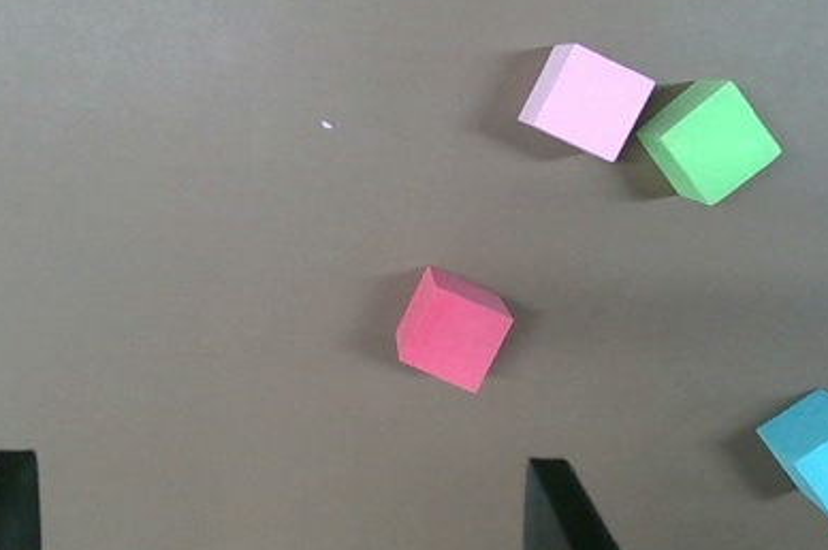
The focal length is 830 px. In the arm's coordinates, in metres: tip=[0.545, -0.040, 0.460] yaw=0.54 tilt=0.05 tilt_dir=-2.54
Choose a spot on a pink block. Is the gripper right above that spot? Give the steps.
Pink block: at (453, 327)
Spot straight below the gripper: (351, 214)
Gap right in the image ≈ 0.070 m
Gap up in the image ≈ -0.071 m
Image right, in the arm's axes = (cos(yaw), sin(yaw)) = (cos(0.54), sin(0.54)) = (0.858, 0.514)
Image up, in the arm's axes = (-sin(yaw), cos(yaw)) = (-0.514, 0.858)
Move = gap right × image right + gap up × image up = 0.070 × (0.858, 0.514) + (-0.071) × (-0.514, 0.858) = (0.097, -0.025) m
Target = tip + move = (0.545, -0.040) + (0.097, -0.025) = (0.642, -0.065) m
Length of the move = √(0.097² + (-0.025)²) = 0.100 m
Lined up (within 0.02 m)? 0.100 ≥ 0.02, so no
